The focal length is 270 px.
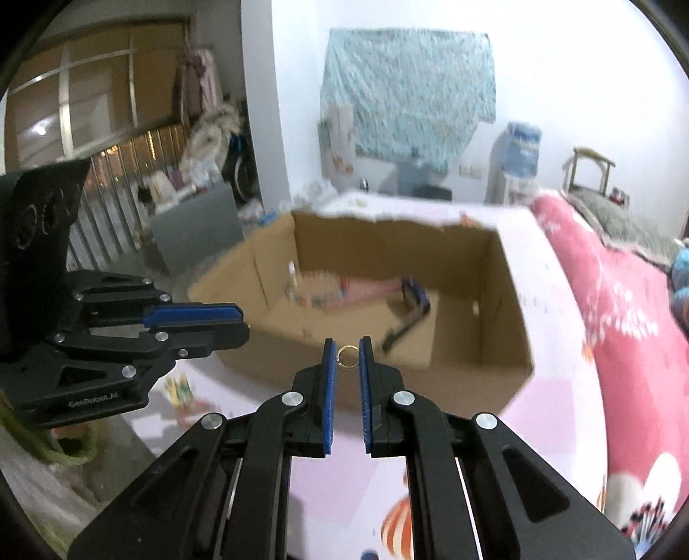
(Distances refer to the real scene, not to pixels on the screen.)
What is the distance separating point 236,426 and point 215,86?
265.5 cm

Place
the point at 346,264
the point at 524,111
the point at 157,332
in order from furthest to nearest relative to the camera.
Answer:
the point at 524,111 > the point at 346,264 > the point at 157,332

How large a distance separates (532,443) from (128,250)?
2.747 metres

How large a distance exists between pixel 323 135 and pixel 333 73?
562 mm

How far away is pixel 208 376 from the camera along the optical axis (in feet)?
0.916

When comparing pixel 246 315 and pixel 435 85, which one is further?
pixel 435 85

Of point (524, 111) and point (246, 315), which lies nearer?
point (246, 315)

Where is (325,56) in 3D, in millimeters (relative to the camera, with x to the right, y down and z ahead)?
(-208, -1836, 1553)

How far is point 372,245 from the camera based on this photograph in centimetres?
37.7

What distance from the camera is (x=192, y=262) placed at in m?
1.429

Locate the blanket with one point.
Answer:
(625, 345)

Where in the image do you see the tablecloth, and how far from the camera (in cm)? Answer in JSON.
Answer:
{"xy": [547, 405], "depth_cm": 19.8}

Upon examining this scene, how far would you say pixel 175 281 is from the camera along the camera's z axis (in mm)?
1309

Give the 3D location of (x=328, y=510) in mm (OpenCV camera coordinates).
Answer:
(-19, 189, 160)

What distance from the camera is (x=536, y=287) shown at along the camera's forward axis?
347mm

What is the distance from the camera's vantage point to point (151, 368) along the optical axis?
95 mm

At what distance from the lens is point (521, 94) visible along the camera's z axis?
122.6 centimetres

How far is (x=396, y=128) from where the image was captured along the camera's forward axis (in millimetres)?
1764

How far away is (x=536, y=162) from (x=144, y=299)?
80.16 inches
